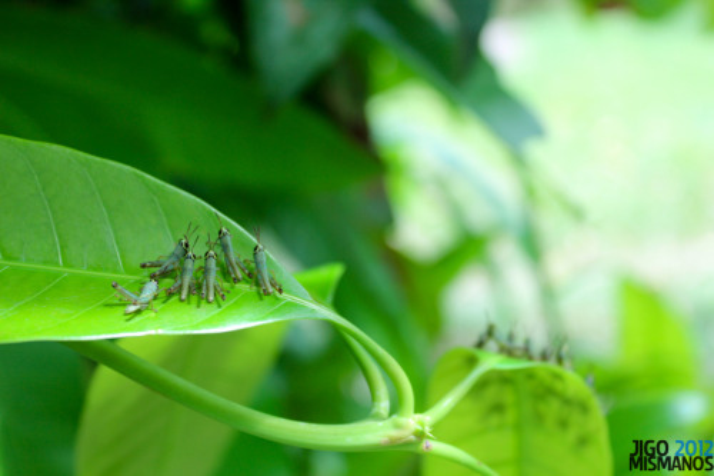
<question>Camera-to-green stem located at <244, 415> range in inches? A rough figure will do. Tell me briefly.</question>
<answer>Close to 7 inches.</answer>
